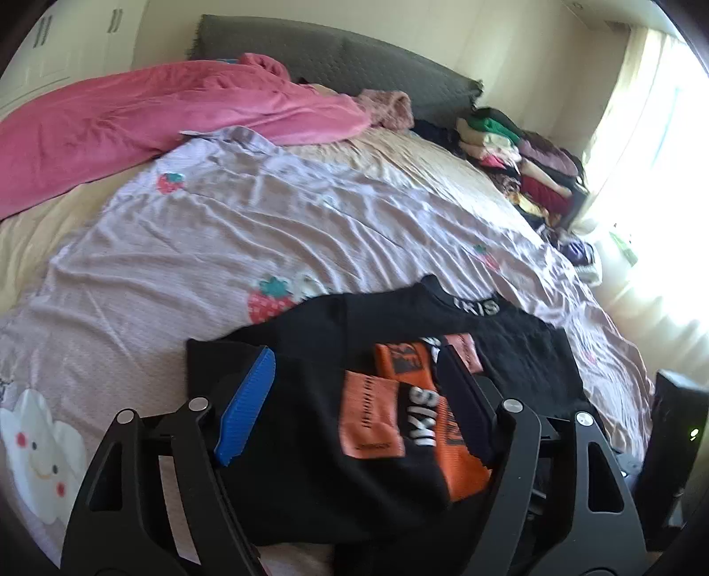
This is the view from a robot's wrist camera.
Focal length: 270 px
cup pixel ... Not visible.
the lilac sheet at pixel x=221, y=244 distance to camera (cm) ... 28.2
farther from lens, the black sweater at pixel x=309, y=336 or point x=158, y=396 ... black sweater at pixel x=309, y=336
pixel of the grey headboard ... x=354, y=58
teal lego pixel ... Not in view.
